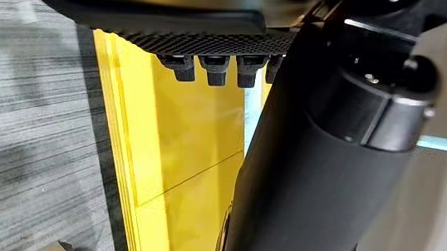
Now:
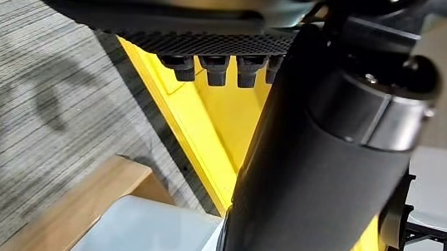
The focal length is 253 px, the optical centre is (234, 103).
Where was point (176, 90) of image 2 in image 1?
[145, 196]
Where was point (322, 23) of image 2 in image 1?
on the gripper
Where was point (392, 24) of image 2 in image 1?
on the gripper
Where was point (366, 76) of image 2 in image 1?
on the gripper
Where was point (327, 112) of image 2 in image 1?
on the gripper
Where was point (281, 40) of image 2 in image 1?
on the gripper
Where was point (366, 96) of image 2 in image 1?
on the gripper
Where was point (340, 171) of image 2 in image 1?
on the gripper
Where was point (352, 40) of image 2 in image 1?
on the gripper
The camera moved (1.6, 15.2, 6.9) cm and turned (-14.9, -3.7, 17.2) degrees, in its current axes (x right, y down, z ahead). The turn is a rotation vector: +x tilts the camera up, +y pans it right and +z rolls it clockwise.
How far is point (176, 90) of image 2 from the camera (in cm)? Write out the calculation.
Same point in image 1: (145, 196)
Lens distortion: small
Without the rotation = (145, 196) rotated by (14.9, 3.7, -17.2) degrees = (187, 144)
Disparity in y = 144 - 90 = 54 px
Pixels from centre = 144 - 103 = 41 px
Depth = (focal length * move down - pixels from centre * move ahead) / disparity = (253 * 15.2 - 41 * 6.9) / 54 = (3845.6 - 282.9) / 54 = 3562.7 / 54 = 66.0 cm
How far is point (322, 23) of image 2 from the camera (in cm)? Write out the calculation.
Same point in image 1: it moves with the camera, so can't triangulate
Depth by eye ~ 6.7 cm
